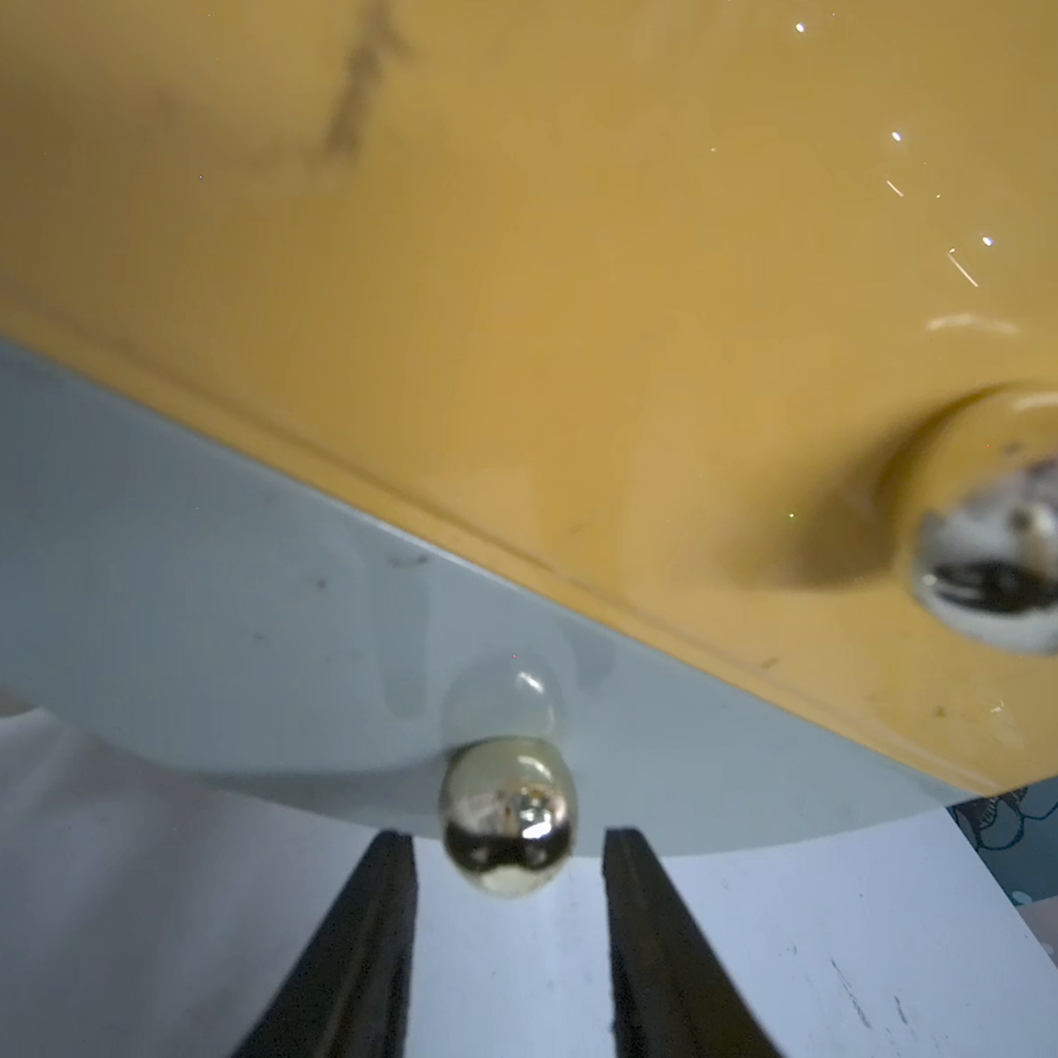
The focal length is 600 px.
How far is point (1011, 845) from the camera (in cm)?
42.1
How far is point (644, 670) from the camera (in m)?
0.08
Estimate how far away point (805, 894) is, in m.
0.23
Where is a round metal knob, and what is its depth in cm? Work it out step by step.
Pixel: (510, 799)
Edge pixels: (441, 817), (576, 817)
Span in the image = 576 − 441 = 135 px
Physical span ≈ 2.0 cm
Depth = focal length × physical span ÷ span in the image = 600 × 2.0 ÷ 135 = 8.9 cm
